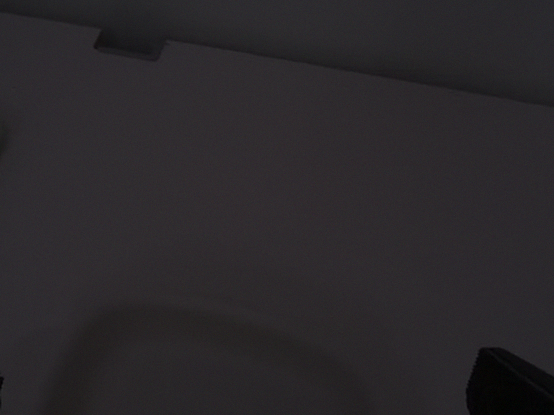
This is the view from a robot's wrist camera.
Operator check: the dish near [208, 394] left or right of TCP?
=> left
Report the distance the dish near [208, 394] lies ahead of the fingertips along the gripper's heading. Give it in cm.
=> 15.2 cm
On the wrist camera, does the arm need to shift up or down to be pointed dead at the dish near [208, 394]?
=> down
